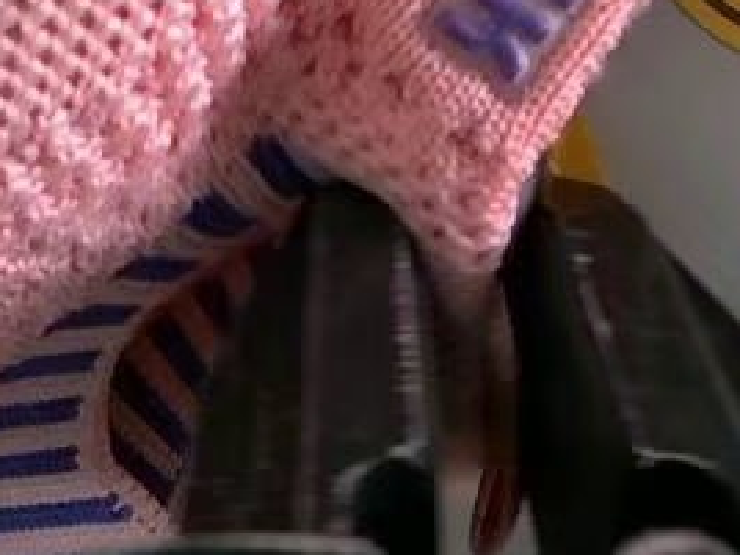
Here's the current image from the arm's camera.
Need to know how much deeper the spot at (125, 376) is than the spot at (241, 136). No need to be exact. Tell me briefly.
2 cm farther.
Measure how far the spot at (269, 23) and the spot at (506, 382) are from each other. No need to be exact. Tell me briefly.
Roughly 3 cm in a straight line.
Next, the distance between the spot at (125, 376) and the spot at (586, 9). No need to be exact. Answer in a sentence.
That's roughly 5 cm.
Along the viewing direction, how far away is the spot at (269, 23)? No need to be exact. Tell me briefly.
About 7 cm.
